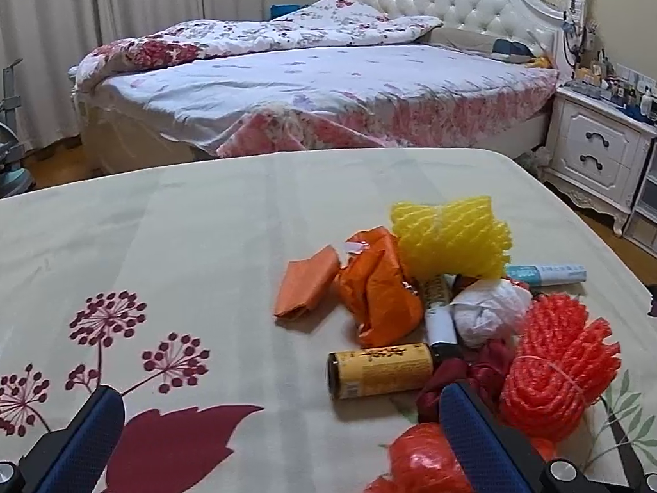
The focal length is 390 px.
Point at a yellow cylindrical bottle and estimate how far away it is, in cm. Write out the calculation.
Location: (378, 372)
Edge pixels: (377, 347), (383, 396)
Apparent span = √((383 − 377)² + (396 − 347)²) = 49 px
Physical span ≈ 2.4 cm
Depth = focal length × physical span ÷ apparent span = 390 × 2.4 ÷ 49 = 19.1 cm
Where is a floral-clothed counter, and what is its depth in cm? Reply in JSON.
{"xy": [148, 247], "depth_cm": 30.7}
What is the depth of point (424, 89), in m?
0.834
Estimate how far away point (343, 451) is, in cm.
17.0
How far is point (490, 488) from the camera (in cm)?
7.4
